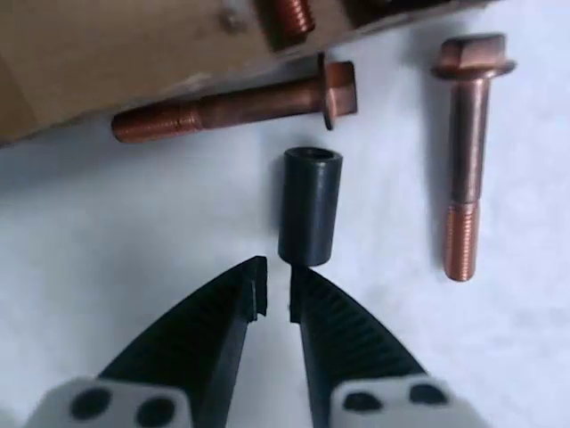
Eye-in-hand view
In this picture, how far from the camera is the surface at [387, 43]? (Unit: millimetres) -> 114
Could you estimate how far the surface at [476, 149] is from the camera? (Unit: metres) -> 0.114
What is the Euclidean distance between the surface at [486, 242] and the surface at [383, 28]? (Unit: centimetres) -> 7.6
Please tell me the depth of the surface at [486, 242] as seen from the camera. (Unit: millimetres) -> 134
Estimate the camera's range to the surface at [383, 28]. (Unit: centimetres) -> 11.0
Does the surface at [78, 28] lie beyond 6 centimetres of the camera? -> yep
